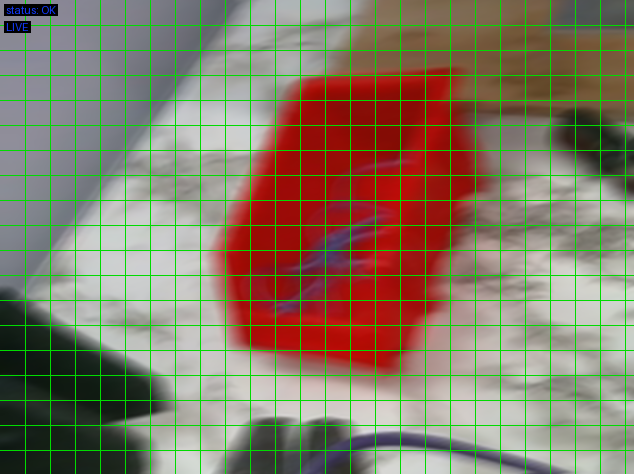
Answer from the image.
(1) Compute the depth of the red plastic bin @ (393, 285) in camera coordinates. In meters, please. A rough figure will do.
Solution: 0.45 metres
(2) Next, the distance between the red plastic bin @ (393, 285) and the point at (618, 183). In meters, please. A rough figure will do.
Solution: 0.14 metres
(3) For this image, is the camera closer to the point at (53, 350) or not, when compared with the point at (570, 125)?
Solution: Yes
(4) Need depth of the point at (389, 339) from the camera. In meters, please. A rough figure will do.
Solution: 0.45 metres
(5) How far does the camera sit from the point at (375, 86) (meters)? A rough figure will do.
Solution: 0.53 metres
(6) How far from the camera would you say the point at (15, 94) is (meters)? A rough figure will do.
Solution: 0.74 metres
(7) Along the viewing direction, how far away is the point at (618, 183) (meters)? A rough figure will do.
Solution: 0.47 metres
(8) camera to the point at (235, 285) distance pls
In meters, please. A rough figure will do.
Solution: 0.51 metres
